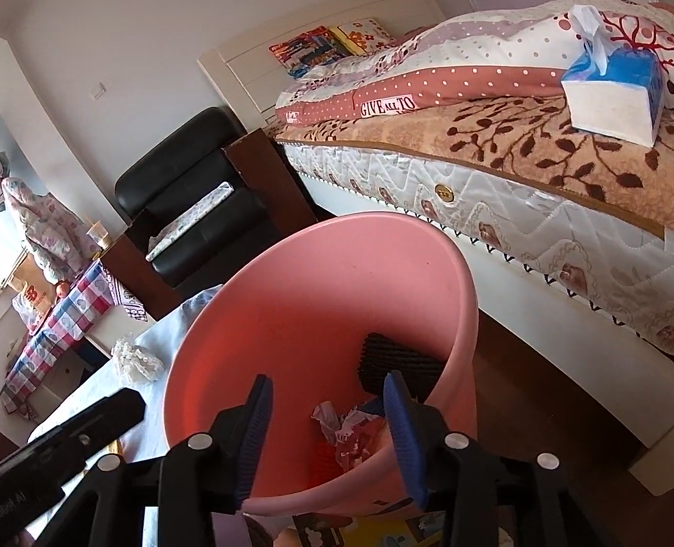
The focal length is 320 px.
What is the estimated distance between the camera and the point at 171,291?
1319mm

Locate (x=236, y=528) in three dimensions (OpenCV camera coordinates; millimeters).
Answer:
(-63, 158, 145)

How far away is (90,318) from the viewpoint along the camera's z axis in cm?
121.7

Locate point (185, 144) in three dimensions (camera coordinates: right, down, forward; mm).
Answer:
(-853, -752, 1575)

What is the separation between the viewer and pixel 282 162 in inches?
51.68

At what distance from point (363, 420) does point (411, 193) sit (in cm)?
44.6

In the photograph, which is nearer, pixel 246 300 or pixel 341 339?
pixel 246 300

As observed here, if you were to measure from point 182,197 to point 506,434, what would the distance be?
1755 mm

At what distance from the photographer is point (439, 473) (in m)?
0.066

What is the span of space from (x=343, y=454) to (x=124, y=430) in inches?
9.20

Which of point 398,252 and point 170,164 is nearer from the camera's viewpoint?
point 398,252

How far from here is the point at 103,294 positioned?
121.5cm

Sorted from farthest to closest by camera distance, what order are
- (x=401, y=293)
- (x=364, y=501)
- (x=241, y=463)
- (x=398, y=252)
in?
(x=401, y=293)
(x=398, y=252)
(x=364, y=501)
(x=241, y=463)

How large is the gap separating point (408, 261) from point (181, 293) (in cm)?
134.3

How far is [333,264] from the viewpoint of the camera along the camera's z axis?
28.9cm

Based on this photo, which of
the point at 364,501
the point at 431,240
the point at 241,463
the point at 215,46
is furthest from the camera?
the point at 215,46

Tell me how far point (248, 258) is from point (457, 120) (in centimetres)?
116.3

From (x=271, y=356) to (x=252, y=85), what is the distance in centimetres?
182.3

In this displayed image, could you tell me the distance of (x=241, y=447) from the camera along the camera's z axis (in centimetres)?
7.4

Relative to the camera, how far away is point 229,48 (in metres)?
1.480

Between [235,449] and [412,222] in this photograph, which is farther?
[412,222]

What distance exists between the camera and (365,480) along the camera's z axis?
0.337 feet

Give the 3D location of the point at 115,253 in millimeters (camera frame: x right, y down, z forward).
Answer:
(-965, -107, 1153)
